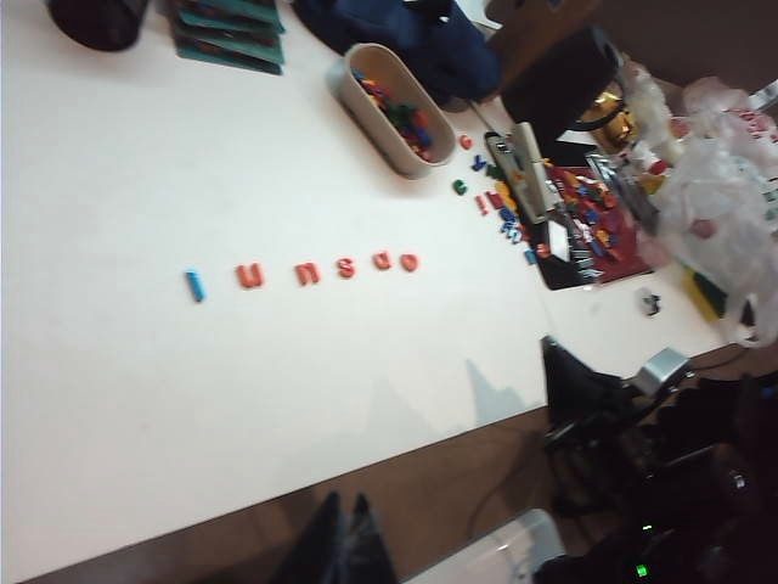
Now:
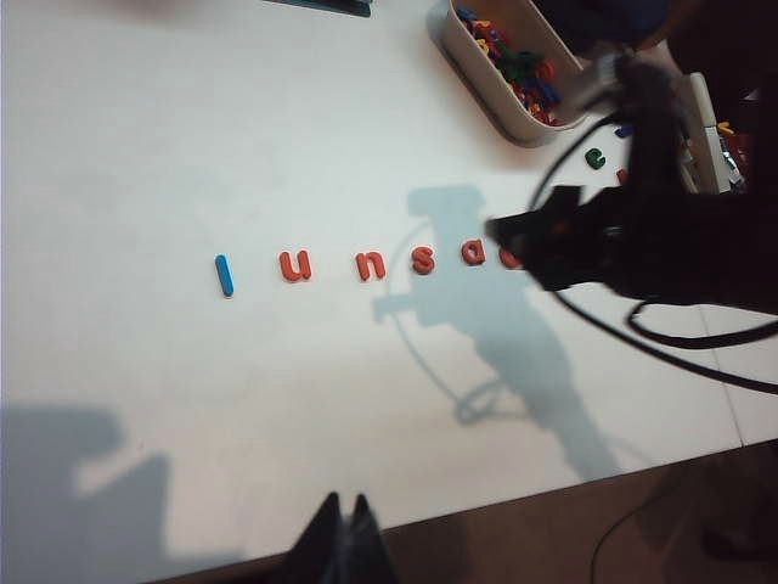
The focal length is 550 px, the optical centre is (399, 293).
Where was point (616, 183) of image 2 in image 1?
[476, 205]
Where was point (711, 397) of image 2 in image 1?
hidden
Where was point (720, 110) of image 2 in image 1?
[543, 149]
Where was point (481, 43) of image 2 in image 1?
[372, 98]
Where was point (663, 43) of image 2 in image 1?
[497, 98]
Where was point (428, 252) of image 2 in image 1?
[349, 261]
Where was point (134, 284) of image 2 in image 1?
[123, 294]
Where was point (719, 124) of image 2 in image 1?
[542, 160]
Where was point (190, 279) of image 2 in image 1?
[167, 289]
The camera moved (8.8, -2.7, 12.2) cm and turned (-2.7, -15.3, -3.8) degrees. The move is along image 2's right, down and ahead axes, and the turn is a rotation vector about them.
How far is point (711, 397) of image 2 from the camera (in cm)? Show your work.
Match in image 1: hidden, so can't triangulate
Depth ≈ 58.5 cm
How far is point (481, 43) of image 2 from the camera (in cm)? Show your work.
Match in image 1: (372, 98)
Lens distortion: small
Without the rotation = (372, 98) rotated by (2.7, 15.3, 3.8) degrees = (536, 66)
Shift in x = 536 - 481 = 55 px
Pixels from centre = 536 - 399 = 137 px
Depth = (focal length * move right - pixels from centre * move ahead) / shift = (550 * 8.8 - 137 * 12.2) / 55 = (4840 - 1671.4) / 55 = 3168.6 / 55 = 57.6 cm
